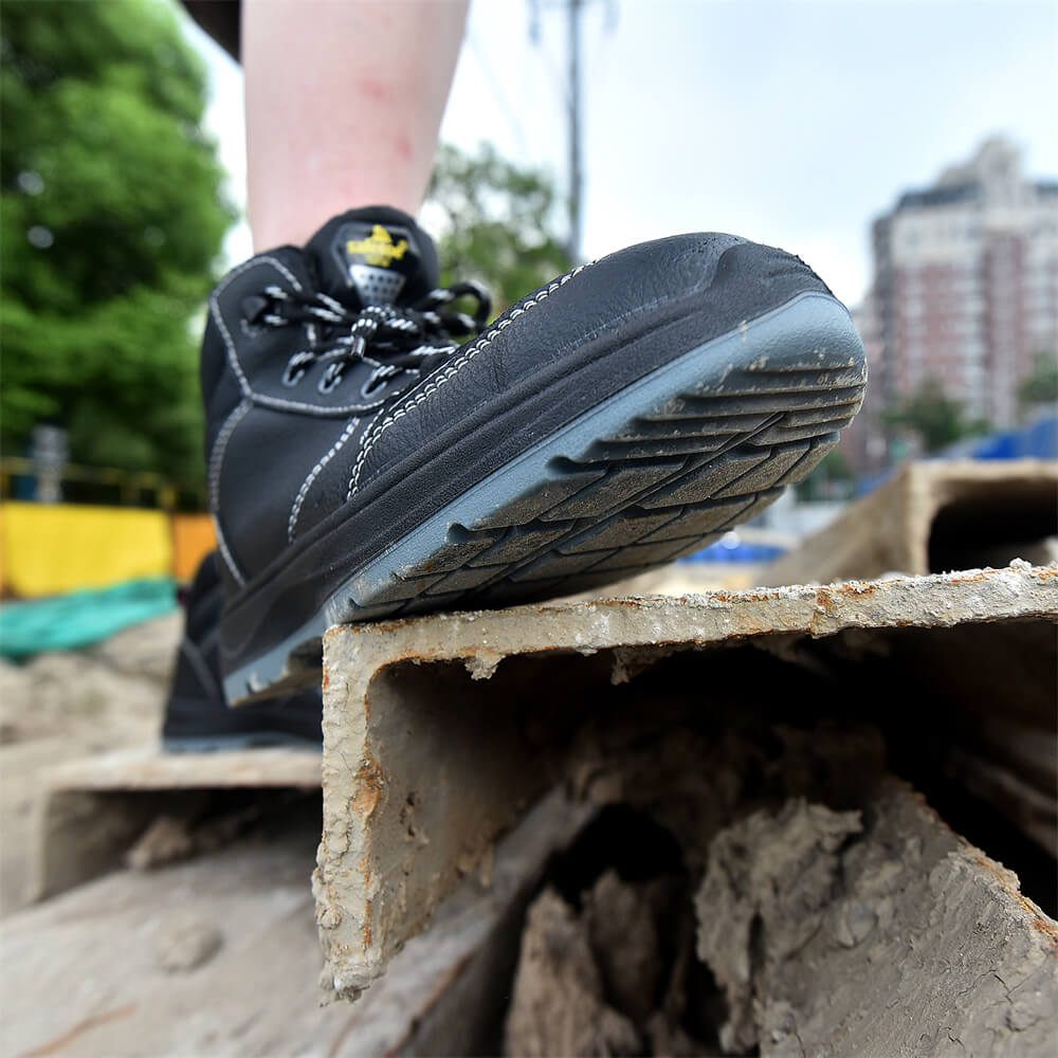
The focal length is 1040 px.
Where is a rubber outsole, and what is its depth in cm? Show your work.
Pixel: (621, 484)
Endpoints: (224, 685), (864, 357)
Size in the image = √((864 − 224)² + (685 − 357)²) = 719 px
Actual size ≈ 25.1 cm
Distance = focal length × actual size ÷ size in the image = 1040 × 25.1 ÷ 719 = 36.3 cm
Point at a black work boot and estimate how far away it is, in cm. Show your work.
Pixel: (498, 424)
Endpoints: (213, 482), (863, 356)
Size in the image = √((863 − 213)² + (482 − 356)²) = 662 px
Actual size ≈ 24.2 cm
Distance = focal length × actual size ÷ size in the image = 1040 × 24.2 ÷ 662 = 38.0 cm
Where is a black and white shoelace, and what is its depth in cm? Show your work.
Pixel: (370, 331)
Endpoints: (248, 321), (482, 329)
Size in the image = √((482 − 248)² + (329 − 321)²) = 234 px
Actual size ≈ 10.9 cm
Distance = focal length × actual size ÷ size in the image = 1040 × 10.9 ÷ 234 = 48.4 cm
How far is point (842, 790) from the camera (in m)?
0.48
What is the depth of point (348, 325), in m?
0.49
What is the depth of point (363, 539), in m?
0.39
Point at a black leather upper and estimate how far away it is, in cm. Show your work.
Pixel: (460, 398)
Endpoints: (211, 466), (803, 267)
Size in the image = √((803 − 211)² + (466 − 267)²) = 625 px
Actual size ≈ 22.7 cm
Distance = focal length × actual size ÷ size in the image = 1040 × 22.7 ÷ 625 = 37.8 cm
